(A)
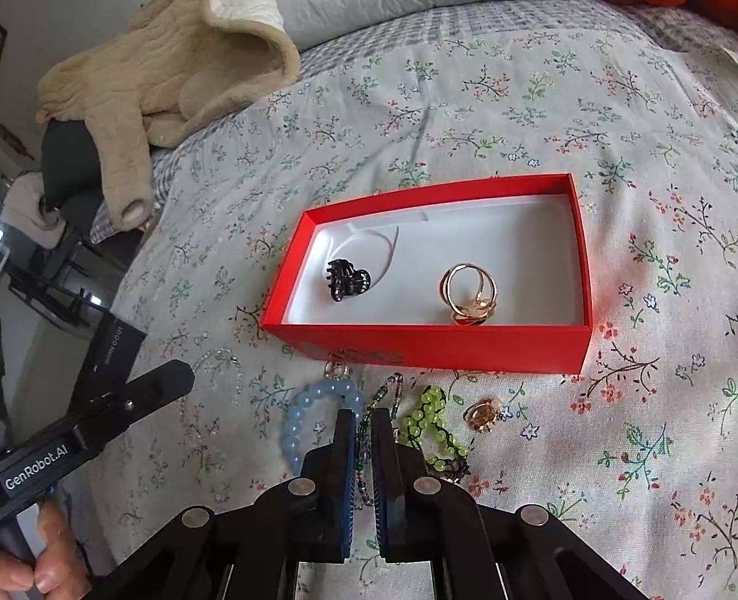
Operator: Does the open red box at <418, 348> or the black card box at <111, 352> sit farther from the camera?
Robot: the black card box
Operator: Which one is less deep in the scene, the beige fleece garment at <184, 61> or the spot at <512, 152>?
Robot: the spot at <512, 152>
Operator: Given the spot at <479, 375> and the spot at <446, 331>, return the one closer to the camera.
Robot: the spot at <446, 331>
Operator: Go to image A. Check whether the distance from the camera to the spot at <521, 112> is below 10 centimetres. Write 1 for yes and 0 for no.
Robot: 0
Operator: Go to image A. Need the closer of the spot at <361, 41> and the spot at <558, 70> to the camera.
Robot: the spot at <558, 70>
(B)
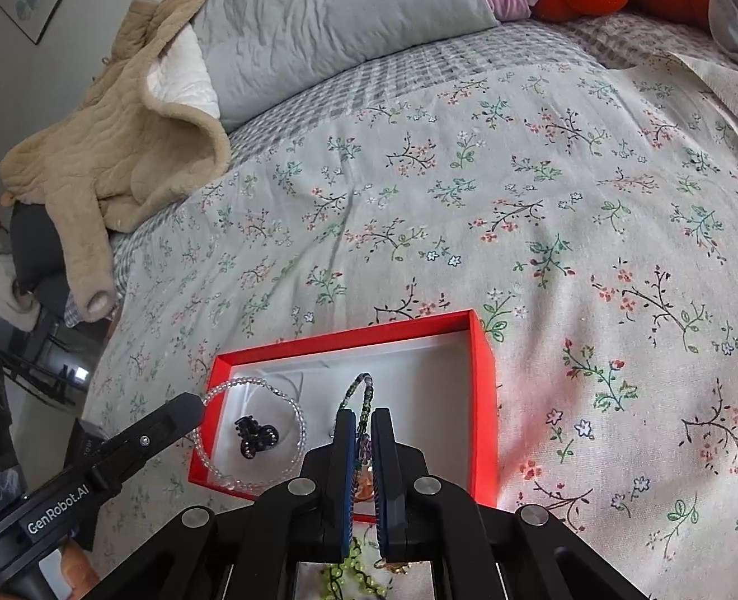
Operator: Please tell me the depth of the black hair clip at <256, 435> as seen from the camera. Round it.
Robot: 18 centimetres
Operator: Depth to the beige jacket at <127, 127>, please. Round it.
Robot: 69 centimetres
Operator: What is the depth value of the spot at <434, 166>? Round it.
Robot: 33 centimetres
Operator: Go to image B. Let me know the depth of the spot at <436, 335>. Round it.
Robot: 16 centimetres
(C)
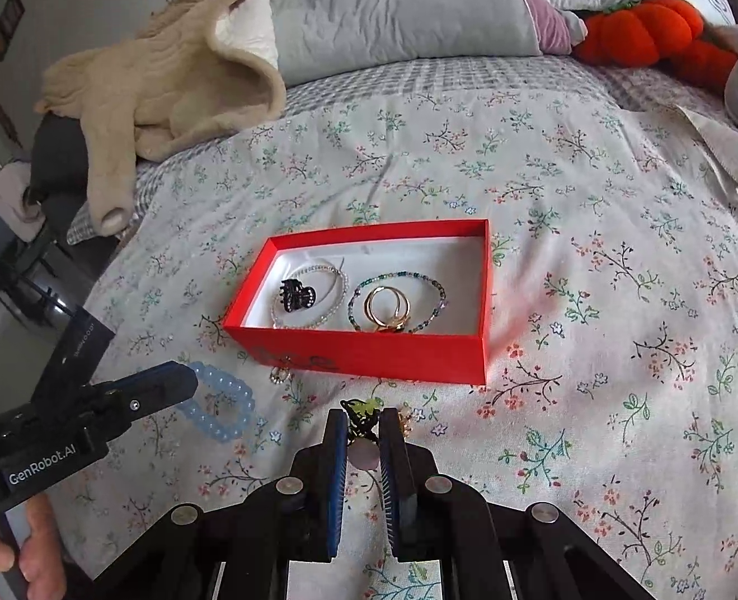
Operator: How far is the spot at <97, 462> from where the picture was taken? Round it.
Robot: 25 centimetres
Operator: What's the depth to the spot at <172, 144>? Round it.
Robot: 74 centimetres
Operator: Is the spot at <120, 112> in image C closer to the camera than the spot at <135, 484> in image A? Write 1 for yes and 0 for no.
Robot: 0
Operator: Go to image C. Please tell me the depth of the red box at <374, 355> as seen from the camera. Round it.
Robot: 21 centimetres
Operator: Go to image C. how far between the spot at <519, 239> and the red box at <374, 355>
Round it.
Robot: 16 centimetres
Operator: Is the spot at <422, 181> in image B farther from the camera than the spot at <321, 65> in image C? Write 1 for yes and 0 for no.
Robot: 0
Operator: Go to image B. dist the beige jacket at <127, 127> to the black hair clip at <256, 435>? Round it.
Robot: 97 centimetres
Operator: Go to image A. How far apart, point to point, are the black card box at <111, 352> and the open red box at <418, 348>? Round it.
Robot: 39 centimetres
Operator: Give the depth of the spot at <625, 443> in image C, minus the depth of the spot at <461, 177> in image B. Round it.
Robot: -15 centimetres
